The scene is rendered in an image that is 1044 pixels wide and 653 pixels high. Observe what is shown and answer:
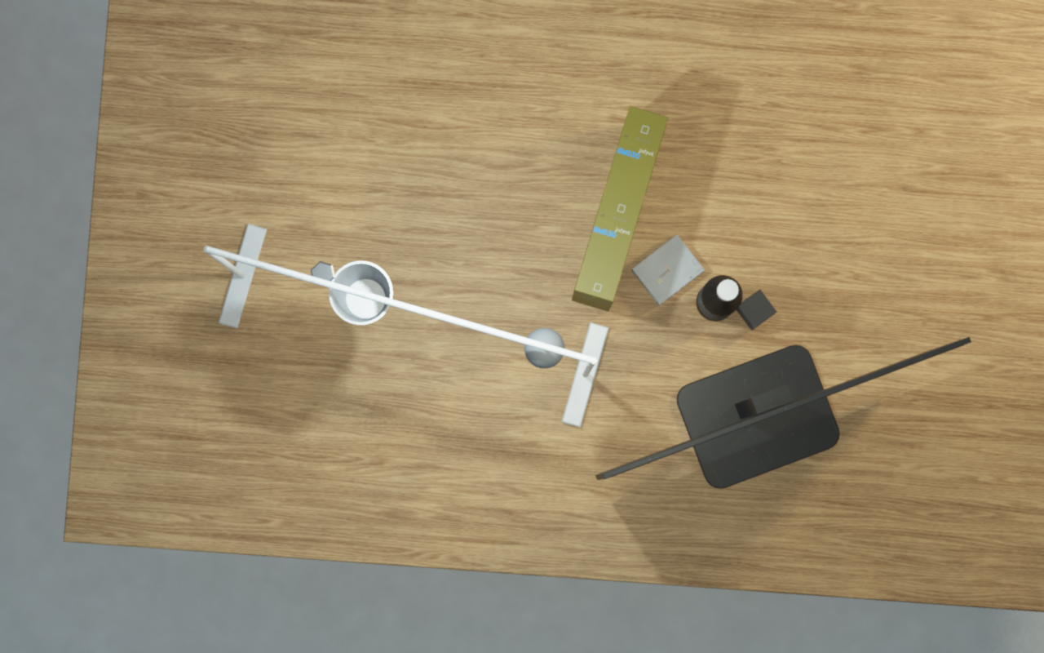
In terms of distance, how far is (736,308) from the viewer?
355.2 centimetres

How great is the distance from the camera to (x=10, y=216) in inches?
175.78

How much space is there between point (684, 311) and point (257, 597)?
1161 millimetres

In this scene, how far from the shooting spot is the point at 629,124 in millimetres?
3512

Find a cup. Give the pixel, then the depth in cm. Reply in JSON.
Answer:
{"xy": [364, 282], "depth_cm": 340.2}

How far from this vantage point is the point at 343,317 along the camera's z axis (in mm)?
3296

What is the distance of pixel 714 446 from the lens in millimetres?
3670

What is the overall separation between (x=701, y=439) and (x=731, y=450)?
1.355ft

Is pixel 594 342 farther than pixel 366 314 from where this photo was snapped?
Yes

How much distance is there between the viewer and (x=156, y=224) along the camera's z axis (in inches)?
145.82

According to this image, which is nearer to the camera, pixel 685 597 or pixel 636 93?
pixel 636 93

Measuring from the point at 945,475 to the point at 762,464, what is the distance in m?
0.284

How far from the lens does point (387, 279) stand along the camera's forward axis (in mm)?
3303

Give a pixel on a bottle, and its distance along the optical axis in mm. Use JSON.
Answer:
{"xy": [718, 298], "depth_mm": 3492}

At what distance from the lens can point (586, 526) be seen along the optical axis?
3.672 meters

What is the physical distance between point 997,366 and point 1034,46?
0.502m

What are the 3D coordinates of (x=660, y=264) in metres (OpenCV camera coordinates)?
(0.213, -0.095, 3.671)

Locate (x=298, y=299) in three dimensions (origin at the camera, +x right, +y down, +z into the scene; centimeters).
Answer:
(-34.7, -4.1, 369.6)
